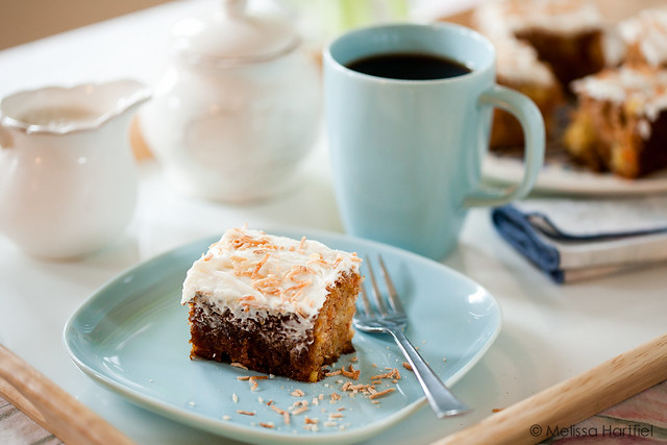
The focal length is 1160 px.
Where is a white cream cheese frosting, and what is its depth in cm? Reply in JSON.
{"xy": [267, 276], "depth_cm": 50.9}
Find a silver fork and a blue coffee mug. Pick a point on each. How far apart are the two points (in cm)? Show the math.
Silver fork: pixel (395, 326), depth ≈ 53.2 cm
Blue coffee mug: pixel (418, 136), depth ≈ 57.2 cm
Gap in the image plane ≈ 9.2 cm
Depth gap = 57.2 − 53.2 = 4.0 cm
Total distance = √(gap in the image plane² + depth gap²) = √(9.2² + 4.0²) = 10.0 cm
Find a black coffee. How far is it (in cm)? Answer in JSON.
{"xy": [409, 67], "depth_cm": 61.5}
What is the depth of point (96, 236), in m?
0.598
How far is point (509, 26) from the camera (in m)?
0.803
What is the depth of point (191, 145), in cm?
62.9
